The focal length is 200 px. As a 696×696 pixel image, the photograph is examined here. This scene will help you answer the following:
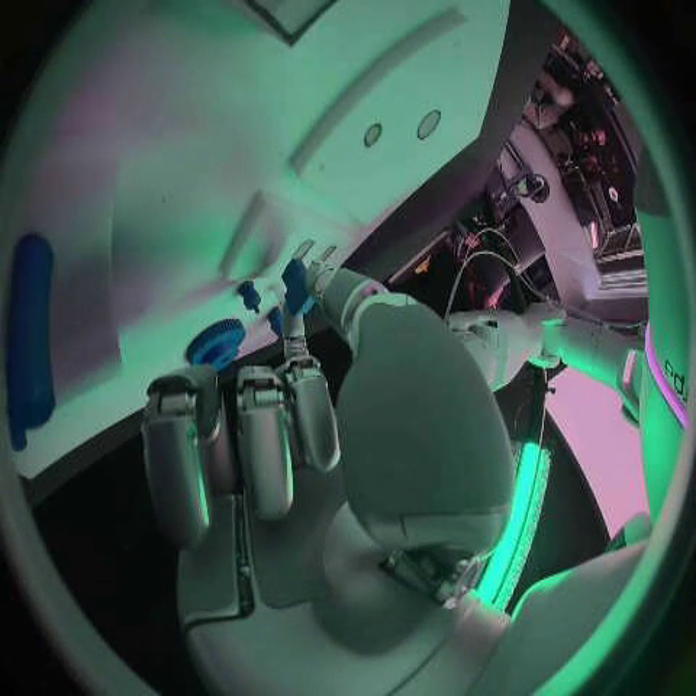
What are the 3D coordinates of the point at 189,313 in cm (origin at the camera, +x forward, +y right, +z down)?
(11.4, -10.8, -1.9)

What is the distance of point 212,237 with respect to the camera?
0.084m

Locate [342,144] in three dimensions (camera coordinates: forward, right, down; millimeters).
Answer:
(81, 0, -84)

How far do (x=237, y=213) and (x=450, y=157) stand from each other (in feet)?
0.698

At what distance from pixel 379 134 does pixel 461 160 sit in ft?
0.583

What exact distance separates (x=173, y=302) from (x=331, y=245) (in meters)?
0.136

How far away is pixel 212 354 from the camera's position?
16.1cm

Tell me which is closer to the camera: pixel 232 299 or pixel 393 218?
pixel 232 299

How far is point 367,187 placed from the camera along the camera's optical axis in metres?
0.129

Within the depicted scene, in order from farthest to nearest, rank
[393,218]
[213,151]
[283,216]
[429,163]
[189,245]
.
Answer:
[393,218] → [429,163] → [283,216] → [189,245] → [213,151]

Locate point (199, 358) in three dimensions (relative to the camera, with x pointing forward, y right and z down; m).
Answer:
(0.150, -0.129, 0.008)

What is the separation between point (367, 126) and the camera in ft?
0.255

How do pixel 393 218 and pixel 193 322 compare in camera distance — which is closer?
pixel 193 322

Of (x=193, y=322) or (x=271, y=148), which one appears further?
(x=193, y=322)

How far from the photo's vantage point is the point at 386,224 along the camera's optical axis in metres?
0.220

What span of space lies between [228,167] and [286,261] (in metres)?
0.085

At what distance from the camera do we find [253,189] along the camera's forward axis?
79 millimetres

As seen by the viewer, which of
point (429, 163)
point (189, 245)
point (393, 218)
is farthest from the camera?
point (393, 218)

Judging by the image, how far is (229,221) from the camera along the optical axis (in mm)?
85

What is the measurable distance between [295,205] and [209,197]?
0.167 feet

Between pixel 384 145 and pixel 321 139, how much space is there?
4.9cm

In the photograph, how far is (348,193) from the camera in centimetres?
12.3

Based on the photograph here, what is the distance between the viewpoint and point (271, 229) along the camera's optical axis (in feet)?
0.346
